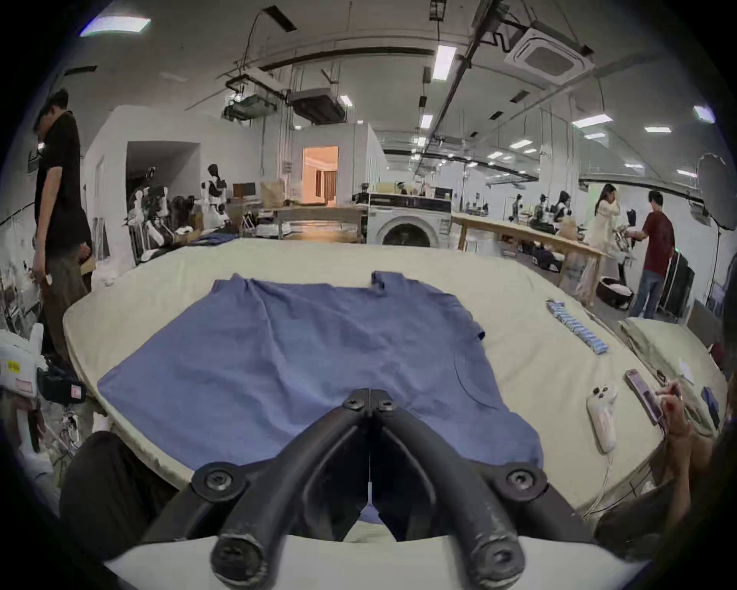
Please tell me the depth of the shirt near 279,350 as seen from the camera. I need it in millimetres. 318 mm
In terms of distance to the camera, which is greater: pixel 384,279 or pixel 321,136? pixel 321,136
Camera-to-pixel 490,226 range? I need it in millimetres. 1329 mm
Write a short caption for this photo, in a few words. Robot gripper over blue cloth in a workshop
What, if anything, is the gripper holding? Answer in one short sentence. The gripper doesn't appear to be holding anything.
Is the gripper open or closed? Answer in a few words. It looks closed.
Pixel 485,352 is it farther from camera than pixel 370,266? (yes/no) no
